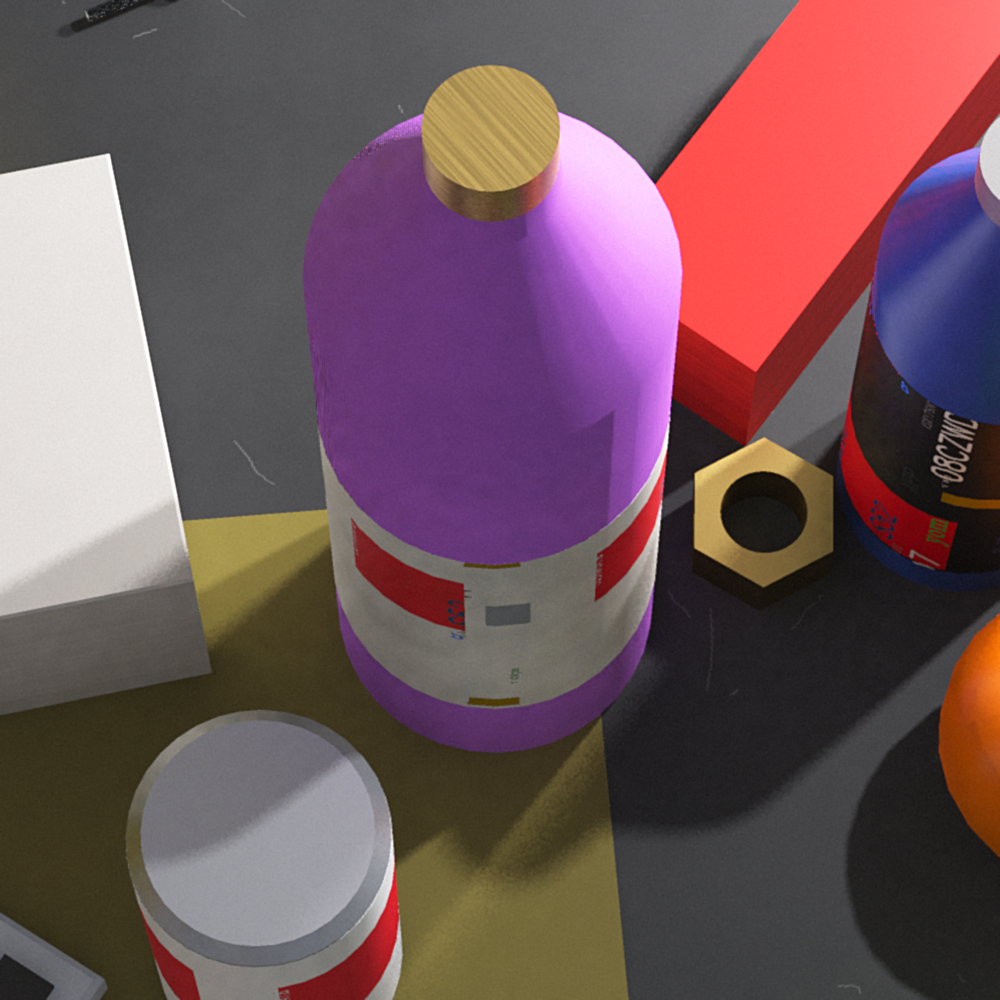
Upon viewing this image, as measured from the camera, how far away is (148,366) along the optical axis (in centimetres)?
119.1

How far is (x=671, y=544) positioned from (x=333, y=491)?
168mm

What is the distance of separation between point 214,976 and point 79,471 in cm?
15.0

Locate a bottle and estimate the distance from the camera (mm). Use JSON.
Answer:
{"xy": [493, 411], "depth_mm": 1009}

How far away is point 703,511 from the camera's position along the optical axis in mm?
1238

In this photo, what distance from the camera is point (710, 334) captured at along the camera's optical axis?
121.8 cm

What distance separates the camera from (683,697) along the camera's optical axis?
1241 mm

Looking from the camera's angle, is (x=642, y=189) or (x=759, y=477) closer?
(x=642, y=189)

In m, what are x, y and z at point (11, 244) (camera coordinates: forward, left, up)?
(1.203, 0.132, 0.069)

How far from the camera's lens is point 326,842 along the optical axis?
1.10m

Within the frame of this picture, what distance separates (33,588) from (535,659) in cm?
13.3

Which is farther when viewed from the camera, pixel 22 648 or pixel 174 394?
pixel 174 394

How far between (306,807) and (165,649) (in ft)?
0.41

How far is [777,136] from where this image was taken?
1239mm

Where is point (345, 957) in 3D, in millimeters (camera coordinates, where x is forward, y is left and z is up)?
(1114, 39, -114)

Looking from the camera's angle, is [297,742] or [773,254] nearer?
[297,742]

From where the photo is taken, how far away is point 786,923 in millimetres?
1218

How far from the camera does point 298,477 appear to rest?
1.26m
